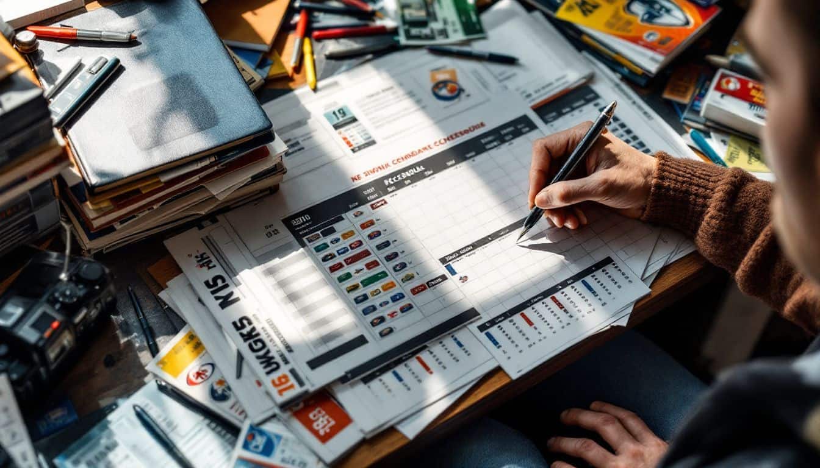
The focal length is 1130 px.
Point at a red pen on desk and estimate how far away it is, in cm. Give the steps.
Location: (81, 33)
Opposite edges: (25, 28), (136, 38)
Apparent size = √((136 - 25)² + (38 - 28)²) = 111 px
Actual size ≈ 12.7 cm
Depth = focal length × actual size / apparent size = 1130 × 12.7 / 111 = 129.3 cm
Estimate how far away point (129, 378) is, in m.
1.206
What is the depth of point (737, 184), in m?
1.305
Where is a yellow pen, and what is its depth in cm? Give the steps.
Location: (309, 62)
Opposite edges: (305, 38), (313, 90)
Apparent size = √((313 - 305)² + (90 - 38)²) = 53 px
Actual size ≈ 6.8 cm
Depth = focal length × actual size / apparent size = 1130 × 6.8 / 53 = 145.0 cm
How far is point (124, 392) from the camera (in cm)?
119.6
